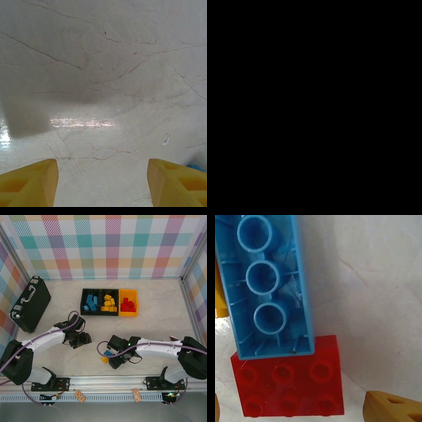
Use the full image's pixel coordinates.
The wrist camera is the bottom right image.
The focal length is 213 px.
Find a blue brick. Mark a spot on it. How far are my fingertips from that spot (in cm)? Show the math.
Where the fingertips would meet: pixel (290, 403), depth ≈ 9.3 cm
Blue brick: pixel (265, 280), depth ≈ 9.0 cm
Forward = object depth − fingertip depth = 9.0 − 9.3 = -0.3 cm
Right of the fingertips ≈ -1.1 cm
Down from the fingertips ≈ -5.3 cm
Distance = √(forward² + right² + down²) = √((-0.3)² + (-1.1)² + (-5.3)²) = 5.4 cm
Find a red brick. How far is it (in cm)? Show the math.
Location: (287, 382)
Edge pixels: (236, 385), (341, 374)
Apparent size = √((341 − 236)² + (385 − 374)²) = 106 px
Actual size ≈ 4.6 cm
Distance = focal length × actual size / apparent size = 213 × 4.6 / 106 = 9.2 cm
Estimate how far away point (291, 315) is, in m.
0.094
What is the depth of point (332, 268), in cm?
9.6
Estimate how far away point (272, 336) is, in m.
0.096
